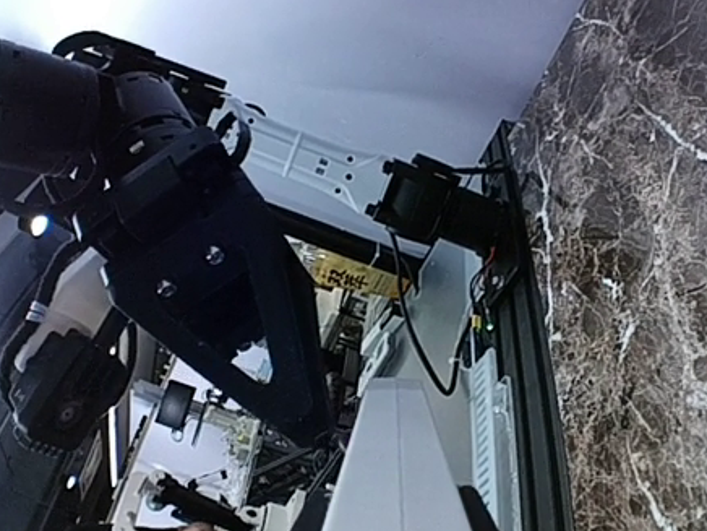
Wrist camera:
Prompt: What's the z-distance of the spot at pixel (x=579, y=484) from the camera? Give it in meters. No need to be exact. Digits only.
Response: 0.32

Prompt: At what distance from the camera does the spot at pixel (x=646, y=296) appear? Give it in meters. No need to be exact. Digits only.
Response: 0.32

Prompt: Who's farther from the camera here, the spot at pixel (x=680, y=56) or the spot at pixel (x=321, y=174)?
Response: spot at pixel (x=321, y=174)

Prompt: Estimate the true distance between the spot at pixel (x=321, y=174) and the spot at pixel (x=399, y=530). Give it in meters. No need to be exact. Digits only.
Response: 0.50

Prompt: Along the viewing direction, how far away is the spot at pixel (x=222, y=377)? Give it in meters. No need to be exact. Digits only.
Response: 0.18

